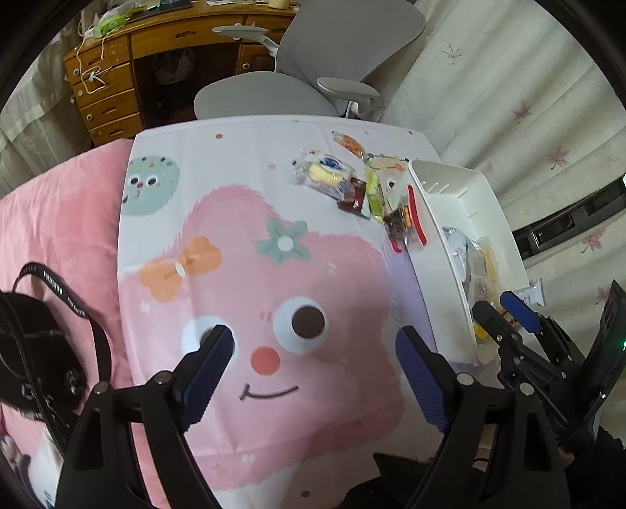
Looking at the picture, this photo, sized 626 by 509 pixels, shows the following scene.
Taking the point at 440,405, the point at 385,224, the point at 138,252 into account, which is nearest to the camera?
the point at 440,405

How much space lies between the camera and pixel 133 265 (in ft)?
0.813

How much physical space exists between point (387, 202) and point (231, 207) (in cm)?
25.4

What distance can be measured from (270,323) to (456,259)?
0.929ft

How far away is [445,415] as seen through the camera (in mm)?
61

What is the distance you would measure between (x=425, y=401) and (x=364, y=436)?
25.5 centimetres

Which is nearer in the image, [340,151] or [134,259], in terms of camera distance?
[134,259]

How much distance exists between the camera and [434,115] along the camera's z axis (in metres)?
0.501

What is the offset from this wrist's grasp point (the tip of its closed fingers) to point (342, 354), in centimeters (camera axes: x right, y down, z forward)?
(3.9, 7.8, 15.8)

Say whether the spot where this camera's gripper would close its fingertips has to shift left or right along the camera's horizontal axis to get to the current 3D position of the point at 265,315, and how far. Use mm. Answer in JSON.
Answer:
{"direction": "left", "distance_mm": 54}

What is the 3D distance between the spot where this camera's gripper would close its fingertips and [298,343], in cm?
16.0

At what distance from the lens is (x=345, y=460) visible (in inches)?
9.48

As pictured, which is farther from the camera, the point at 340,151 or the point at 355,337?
the point at 340,151

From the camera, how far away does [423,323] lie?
335 millimetres

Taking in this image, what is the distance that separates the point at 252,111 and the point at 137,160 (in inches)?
19.34

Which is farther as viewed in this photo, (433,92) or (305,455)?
(433,92)

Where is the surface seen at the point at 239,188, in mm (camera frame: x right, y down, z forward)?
(-104, -111, 323)

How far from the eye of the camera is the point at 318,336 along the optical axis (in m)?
0.288

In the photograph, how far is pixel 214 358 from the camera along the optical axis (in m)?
0.090

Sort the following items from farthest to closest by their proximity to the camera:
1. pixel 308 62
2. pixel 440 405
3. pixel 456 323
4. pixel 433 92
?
pixel 308 62
pixel 433 92
pixel 456 323
pixel 440 405

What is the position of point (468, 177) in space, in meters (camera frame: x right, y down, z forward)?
(0.326, -0.183, 0.402)

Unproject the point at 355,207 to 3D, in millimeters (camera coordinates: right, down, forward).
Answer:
(64, -86, 344)

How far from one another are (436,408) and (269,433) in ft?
0.791

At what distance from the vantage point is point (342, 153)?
1.320 feet

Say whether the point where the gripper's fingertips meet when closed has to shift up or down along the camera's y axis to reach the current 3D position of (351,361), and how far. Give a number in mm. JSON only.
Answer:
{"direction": "down", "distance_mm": 88}

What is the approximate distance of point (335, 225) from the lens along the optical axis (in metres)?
0.346

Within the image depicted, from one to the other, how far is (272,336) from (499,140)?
0.596 metres
